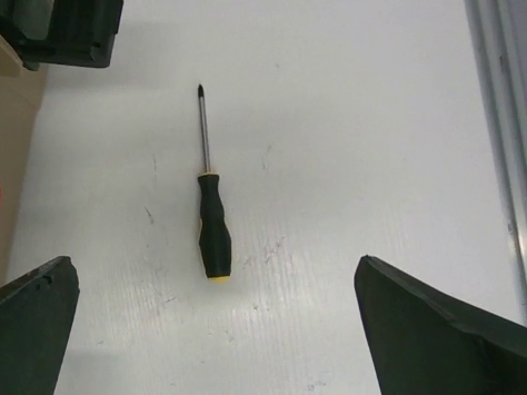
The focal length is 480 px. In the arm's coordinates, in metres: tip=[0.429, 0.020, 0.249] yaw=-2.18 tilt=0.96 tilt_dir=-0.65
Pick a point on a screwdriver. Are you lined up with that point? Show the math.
Screwdriver: at (212, 236)
Spot straight below the gripper: (207, 252)
Gap right in the picture ~ 0.004 m
Gap up in the picture ~ 0.012 m
Picture right, in the arm's axes = (cos(yaw), sin(yaw)) = (cos(-2.18), sin(-2.18)) = (-0.572, -0.820)
Picture up, in the arm's axes = (-sin(yaw), cos(yaw)) = (0.820, -0.572)
Move = gap right * picture right + gap up * picture up = 0.004 * (-0.572, -0.820) + 0.012 * (0.820, -0.572) = (0.008, -0.010) m
New position = tip + move = (0.429, 0.020) + (0.008, -0.010) = (0.437, 0.010) m
Distance to move = sqrt(0.008**2 + (-0.010)**2) = 0.013 m
Lined up (within 0.02 m)? 0.013 < 0.02, so yes
